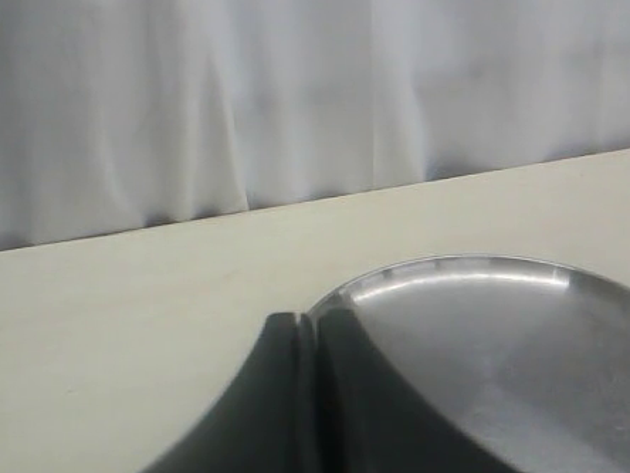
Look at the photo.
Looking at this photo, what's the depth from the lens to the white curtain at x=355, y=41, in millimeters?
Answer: That's 642 millimeters.
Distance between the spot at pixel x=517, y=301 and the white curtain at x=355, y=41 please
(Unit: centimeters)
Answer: About 28.7 centimeters, straight-line.
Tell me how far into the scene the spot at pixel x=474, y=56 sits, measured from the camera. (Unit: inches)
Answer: 26.7 inches or so.
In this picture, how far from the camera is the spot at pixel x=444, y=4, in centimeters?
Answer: Somewhere near 64.7 centimeters.
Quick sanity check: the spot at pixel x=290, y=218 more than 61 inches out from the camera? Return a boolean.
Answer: false
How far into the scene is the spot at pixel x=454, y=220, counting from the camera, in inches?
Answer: Looks like 25.2 inches.
